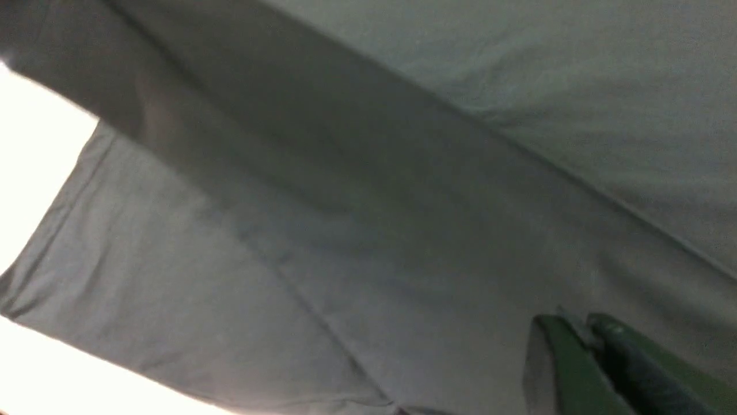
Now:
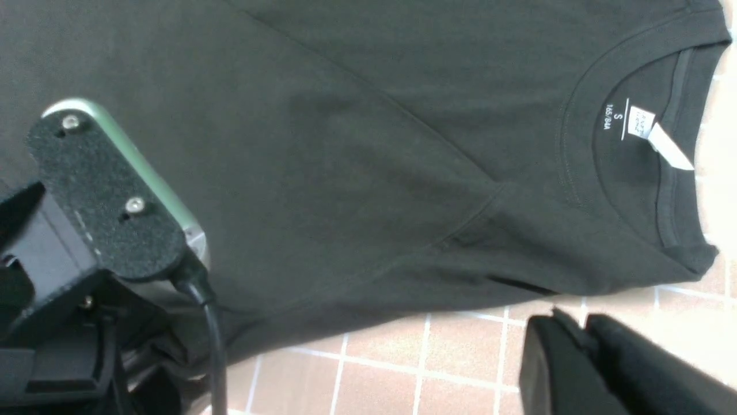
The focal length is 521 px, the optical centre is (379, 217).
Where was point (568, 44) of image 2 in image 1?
out of view
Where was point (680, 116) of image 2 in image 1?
out of view
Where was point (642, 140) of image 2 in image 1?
out of view
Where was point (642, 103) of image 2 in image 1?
out of view
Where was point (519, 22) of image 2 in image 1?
out of view
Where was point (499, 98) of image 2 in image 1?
out of view
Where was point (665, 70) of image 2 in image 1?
out of view
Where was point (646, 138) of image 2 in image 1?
out of view
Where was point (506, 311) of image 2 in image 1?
out of view
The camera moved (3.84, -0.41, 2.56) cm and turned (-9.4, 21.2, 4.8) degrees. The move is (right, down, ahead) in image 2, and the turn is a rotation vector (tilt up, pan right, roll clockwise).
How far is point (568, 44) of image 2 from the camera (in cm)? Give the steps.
Match in image 1: out of view, so can't triangulate
Depth by eye ≈ 36.1 cm
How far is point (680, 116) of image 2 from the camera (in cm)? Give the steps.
Match in image 1: out of view, so can't triangulate
Depth by eye ≈ 35.3 cm
